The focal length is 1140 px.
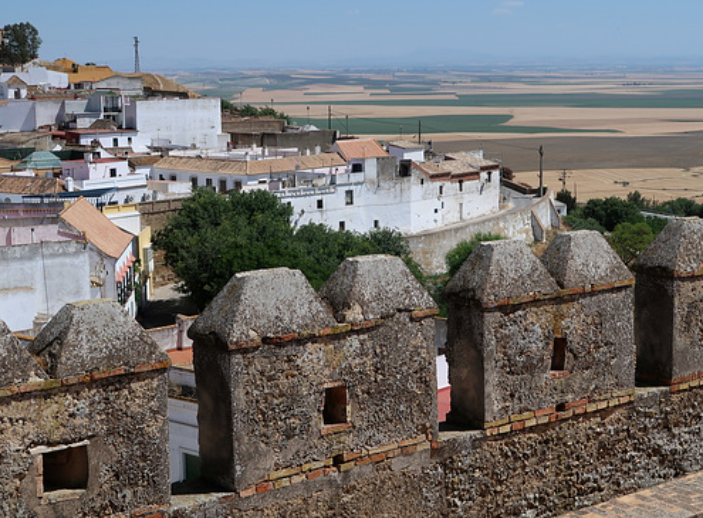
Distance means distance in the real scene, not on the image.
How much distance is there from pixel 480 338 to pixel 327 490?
120cm

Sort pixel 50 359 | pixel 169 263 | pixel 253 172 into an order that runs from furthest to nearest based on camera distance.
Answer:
pixel 253 172 > pixel 169 263 > pixel 50 359

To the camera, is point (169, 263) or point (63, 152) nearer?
point (169, 263)

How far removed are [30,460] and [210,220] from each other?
1485 inches

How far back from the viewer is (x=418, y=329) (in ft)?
19.7

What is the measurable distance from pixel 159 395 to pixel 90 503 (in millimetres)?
560

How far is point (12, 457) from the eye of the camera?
15.5ft

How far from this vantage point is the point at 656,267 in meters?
7.07

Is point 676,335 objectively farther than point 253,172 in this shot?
No

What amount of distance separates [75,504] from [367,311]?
173 centimetres

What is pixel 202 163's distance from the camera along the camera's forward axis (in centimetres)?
5193

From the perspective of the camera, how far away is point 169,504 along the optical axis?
527 centimetres

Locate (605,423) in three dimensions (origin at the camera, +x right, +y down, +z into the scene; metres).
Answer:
(1.51, 0.98, 6.81)

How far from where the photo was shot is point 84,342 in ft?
16.3

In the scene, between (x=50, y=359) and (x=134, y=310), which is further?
(x=134, y=310)

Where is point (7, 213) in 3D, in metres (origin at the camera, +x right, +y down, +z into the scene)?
(-11.03, -1.46, 36.67)

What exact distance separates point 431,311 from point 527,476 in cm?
122

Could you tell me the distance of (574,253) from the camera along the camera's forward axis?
6592 millimetres

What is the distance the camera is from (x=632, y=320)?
680 centimetres

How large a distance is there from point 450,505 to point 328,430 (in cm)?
95

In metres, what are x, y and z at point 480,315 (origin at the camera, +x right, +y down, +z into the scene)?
(0.70, 0.31, 6.20)

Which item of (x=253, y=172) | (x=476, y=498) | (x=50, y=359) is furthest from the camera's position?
(x=253, y=172)

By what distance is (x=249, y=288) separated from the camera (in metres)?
5.46
